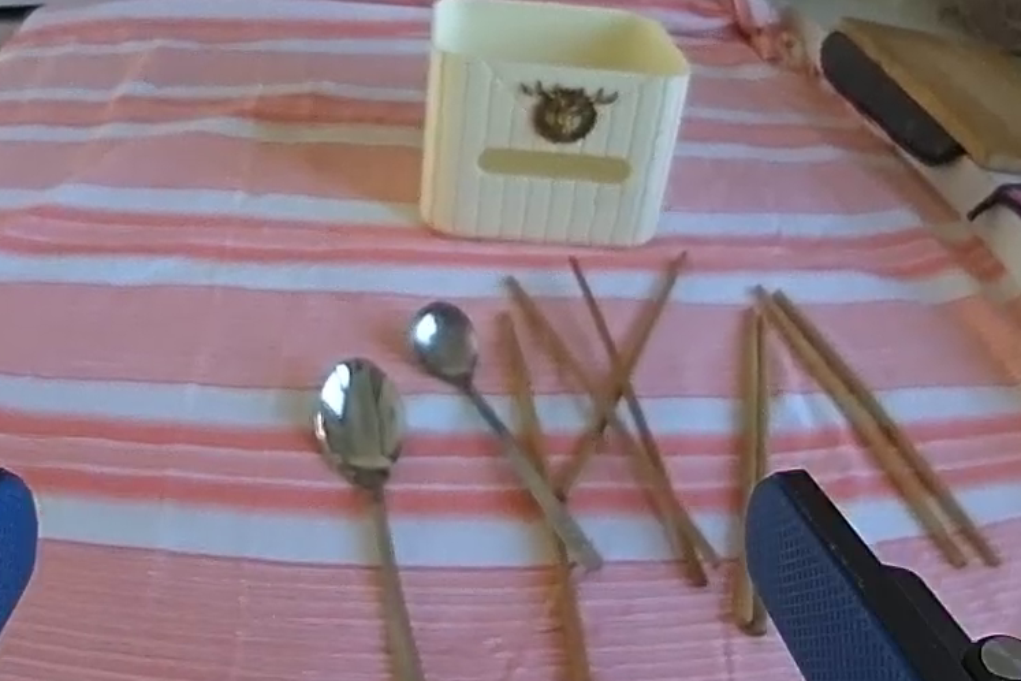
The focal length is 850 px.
The span of the cream utensil holder at <550, 104> from edge to edge is 15.7 cm.
From the camera's viewpoint, the farther of the metal spoon at <361, 406> and the cream utensil holder at <550, 104> is the cream utensil holder.
From the viewpoint of this photo, the pink-striped cloth at <110, 283> is 49.0 cm away.
In the real scene, the metal spoon at <361, 406> and the cream utensil holder at <550, 104> are separated by 21.8 cm, point to point.
